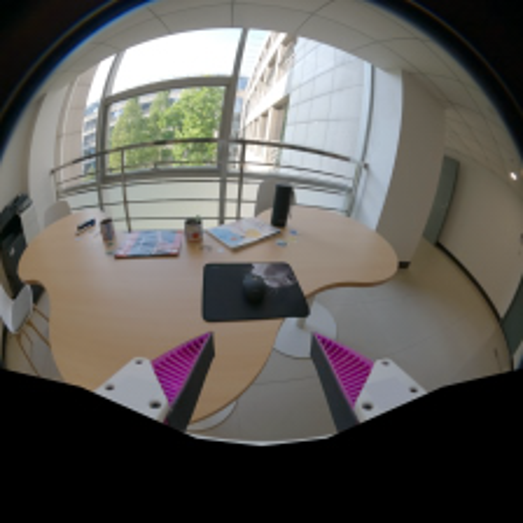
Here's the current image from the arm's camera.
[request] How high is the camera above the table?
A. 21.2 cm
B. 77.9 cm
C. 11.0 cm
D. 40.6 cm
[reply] D
